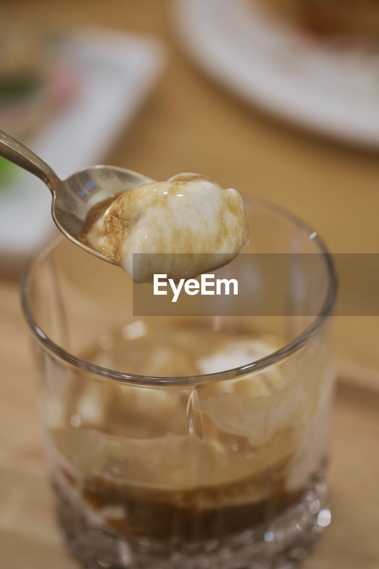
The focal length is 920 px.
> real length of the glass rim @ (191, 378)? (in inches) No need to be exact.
3 in
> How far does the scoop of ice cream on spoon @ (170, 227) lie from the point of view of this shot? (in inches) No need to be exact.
9 in
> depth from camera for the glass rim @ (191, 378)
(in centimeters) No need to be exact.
23 cm
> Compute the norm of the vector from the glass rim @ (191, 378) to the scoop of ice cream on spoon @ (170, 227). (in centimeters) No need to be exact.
4 cm
